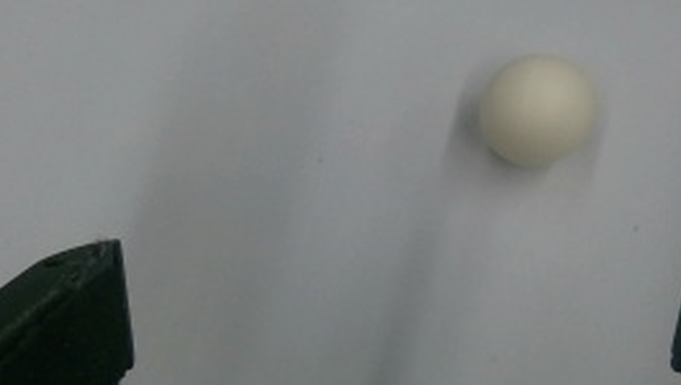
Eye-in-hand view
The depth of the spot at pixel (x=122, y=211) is 253 millimeters.
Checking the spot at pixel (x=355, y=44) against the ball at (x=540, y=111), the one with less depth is the ball at (x=540, y=111).
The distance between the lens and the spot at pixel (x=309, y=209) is 237 millimeters.
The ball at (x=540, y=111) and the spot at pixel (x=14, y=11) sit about 264 millimeters from each other.
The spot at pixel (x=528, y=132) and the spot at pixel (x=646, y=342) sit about 90 millimeters from each other.
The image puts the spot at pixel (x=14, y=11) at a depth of 293 millimeters.
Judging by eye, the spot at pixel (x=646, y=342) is 200 millimeters from the camera.
